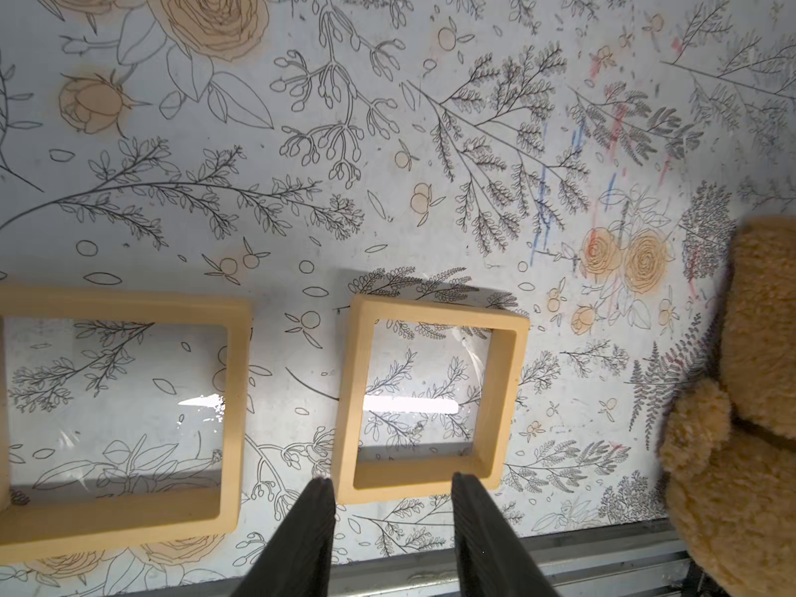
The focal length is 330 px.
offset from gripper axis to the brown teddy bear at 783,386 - Right 246 mm and down 50 mm.
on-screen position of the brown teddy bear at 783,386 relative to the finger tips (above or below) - Above.
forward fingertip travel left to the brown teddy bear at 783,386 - 99 mm.
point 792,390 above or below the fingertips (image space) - Above.
